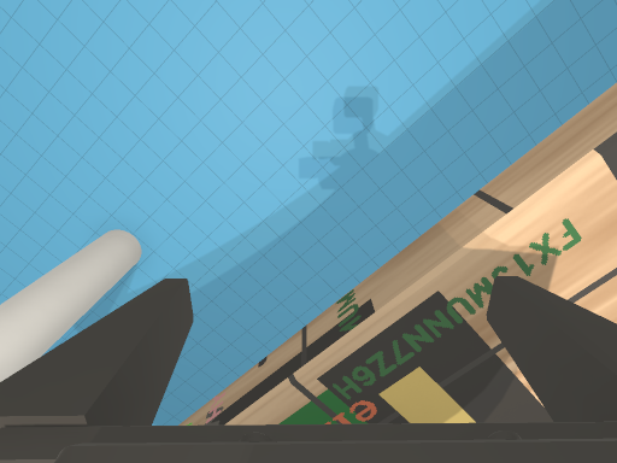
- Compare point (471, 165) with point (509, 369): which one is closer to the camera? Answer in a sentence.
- Weighing point (471, 165) against point (509, 369) for camera distance, the nearer is point (509, 369).
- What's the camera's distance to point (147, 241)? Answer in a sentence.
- The camera is separated from point (147, 241) by 30.9 inches.
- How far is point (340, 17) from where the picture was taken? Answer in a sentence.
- The estimated depth of point (340, 17) from the camera is 25.0 inches.
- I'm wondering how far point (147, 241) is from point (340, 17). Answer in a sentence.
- Point (147, 241) lies at a distance from point (340, 17) of about 23.2 inches.
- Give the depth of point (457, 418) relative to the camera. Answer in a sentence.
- Point (457, 418) sits 6.0 inches from the camera.
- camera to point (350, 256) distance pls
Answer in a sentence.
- The distance from the camera to point (350, 256) is 31.4 inches.
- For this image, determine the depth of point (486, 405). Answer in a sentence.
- From the viewpoint of this photo, point (486, 405) is 5.9 inches away.
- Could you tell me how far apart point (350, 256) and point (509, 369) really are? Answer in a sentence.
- The distance from point (350, 256) to point (509, 369) is 25.8 inches.
